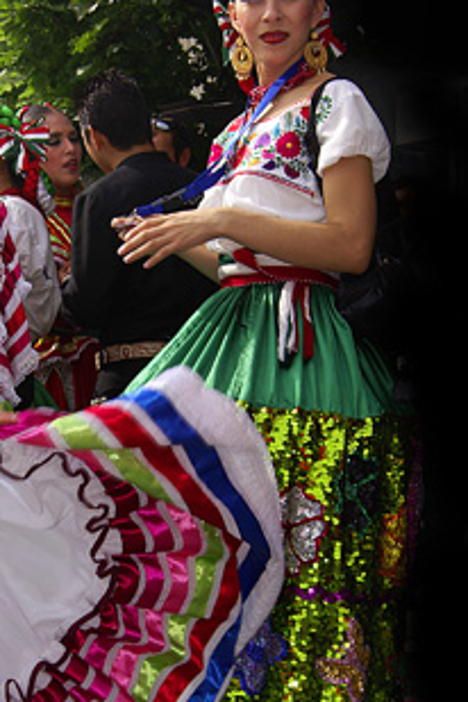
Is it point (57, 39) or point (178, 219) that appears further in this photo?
point (57, 39)

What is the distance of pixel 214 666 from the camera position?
8.38ft

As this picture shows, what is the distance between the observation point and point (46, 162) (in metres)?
5.05

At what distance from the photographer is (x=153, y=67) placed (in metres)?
6.00

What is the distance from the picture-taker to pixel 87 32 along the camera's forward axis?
235 inches

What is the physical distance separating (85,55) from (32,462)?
3954 mm

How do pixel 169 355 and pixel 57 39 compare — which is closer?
pixel 169 355

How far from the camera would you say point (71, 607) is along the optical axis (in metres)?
2.55

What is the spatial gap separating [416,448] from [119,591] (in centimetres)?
96

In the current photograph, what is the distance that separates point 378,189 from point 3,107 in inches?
62.1

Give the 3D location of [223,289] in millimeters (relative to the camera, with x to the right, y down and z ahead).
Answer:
(-23, -134, 3188)

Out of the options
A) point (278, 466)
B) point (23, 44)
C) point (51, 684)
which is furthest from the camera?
point (23, 44)

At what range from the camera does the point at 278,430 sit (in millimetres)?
2992

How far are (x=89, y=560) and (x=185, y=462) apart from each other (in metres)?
0.26

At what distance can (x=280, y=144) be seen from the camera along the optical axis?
307cm

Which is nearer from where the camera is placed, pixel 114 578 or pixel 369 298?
pixel 114 578

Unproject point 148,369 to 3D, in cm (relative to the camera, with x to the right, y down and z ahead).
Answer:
(-19, 4, 314)

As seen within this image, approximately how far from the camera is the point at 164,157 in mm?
4144

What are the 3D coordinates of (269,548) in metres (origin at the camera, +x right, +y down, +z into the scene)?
(0.06, 0.36, 2.63)

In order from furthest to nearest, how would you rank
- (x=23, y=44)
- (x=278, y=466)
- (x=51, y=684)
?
1. (x=23, y=44)
2. (x=278, y=466)
3. (x=51, y=684)

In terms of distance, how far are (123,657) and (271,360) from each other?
781mm

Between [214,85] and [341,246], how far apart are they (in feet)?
11.6

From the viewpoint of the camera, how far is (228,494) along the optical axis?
2.56 meters
